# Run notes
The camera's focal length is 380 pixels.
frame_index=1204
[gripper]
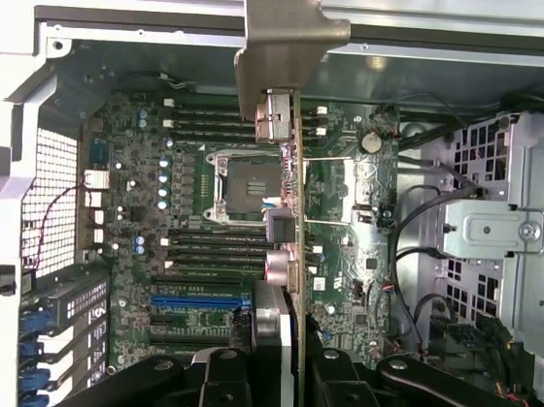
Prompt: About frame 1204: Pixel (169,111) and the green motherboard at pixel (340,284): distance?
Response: 241 mm

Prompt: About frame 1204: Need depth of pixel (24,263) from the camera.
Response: 231 mm

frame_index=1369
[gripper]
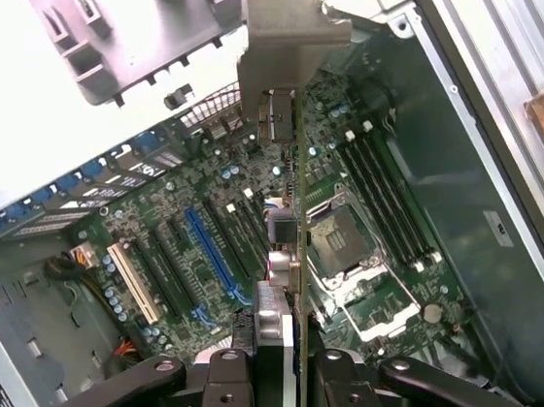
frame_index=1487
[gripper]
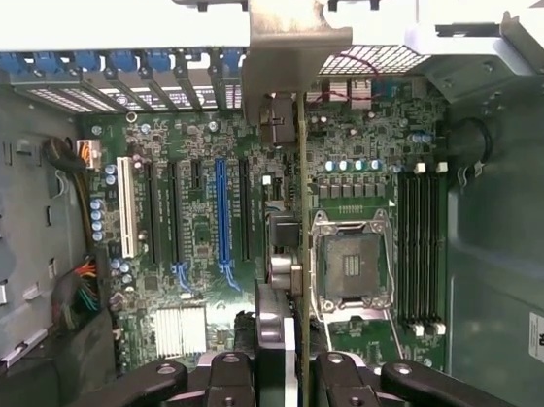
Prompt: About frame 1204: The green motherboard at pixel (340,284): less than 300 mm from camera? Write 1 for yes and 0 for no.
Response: 0

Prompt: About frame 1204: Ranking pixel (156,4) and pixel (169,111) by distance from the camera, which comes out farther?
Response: pixel (169,111)

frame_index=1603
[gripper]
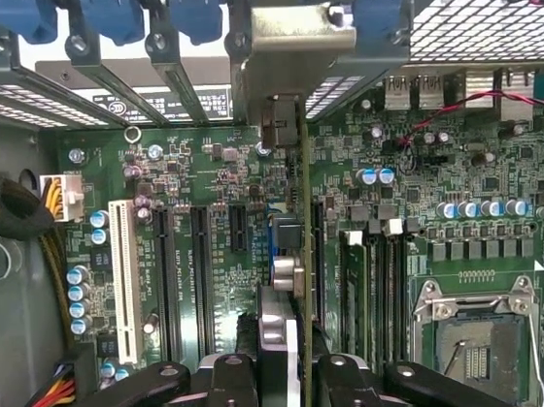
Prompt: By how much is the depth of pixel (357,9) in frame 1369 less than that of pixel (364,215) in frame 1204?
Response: 145 mm

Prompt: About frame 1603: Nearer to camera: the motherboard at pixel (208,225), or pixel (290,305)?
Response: pixel (290,305)

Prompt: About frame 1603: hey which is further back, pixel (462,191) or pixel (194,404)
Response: pixel (462,191)

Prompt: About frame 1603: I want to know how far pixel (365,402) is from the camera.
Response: 85 mm

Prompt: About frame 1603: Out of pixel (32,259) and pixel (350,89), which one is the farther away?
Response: pixel (32,259)

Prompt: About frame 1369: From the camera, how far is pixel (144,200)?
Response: 378 mm

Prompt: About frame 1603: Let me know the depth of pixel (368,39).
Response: 99 mm

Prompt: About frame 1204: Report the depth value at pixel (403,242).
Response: 404 mm

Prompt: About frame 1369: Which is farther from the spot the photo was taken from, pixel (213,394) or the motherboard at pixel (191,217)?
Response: the motherboard at pixel (191,217)

